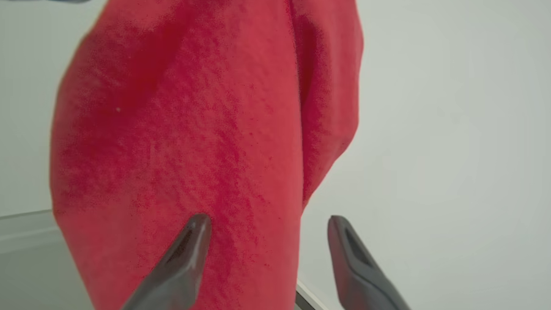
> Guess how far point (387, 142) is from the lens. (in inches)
25.8 inches
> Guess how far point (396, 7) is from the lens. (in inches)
25.0 inches
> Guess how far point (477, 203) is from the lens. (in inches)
20.5 inches
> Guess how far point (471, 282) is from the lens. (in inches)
20.4 inches
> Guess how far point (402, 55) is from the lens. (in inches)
25.1 inches
